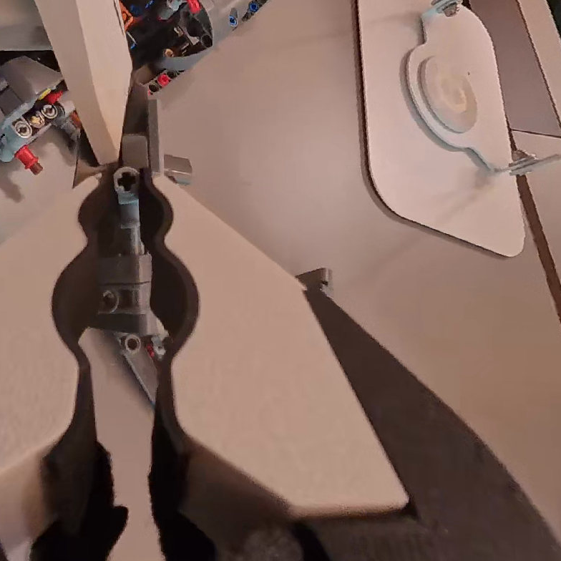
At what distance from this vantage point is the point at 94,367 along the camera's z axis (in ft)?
0.78

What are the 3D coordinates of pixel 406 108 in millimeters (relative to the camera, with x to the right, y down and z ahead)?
(82, -124, 440)

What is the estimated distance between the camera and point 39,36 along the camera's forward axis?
0.505 ft

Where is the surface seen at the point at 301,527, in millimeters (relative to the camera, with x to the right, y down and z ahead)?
(1, 26, 67)

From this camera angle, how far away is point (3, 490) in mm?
61

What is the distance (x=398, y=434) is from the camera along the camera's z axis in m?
0.08

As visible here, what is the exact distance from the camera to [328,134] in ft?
1.25

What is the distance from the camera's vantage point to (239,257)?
104 mm

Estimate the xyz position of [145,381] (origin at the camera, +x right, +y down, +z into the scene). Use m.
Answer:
(-0.060, 0.043, 0.245)

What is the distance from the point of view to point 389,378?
0.09 meters

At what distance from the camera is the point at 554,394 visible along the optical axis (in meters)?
0.48

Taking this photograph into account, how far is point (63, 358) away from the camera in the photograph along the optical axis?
77 millimetres
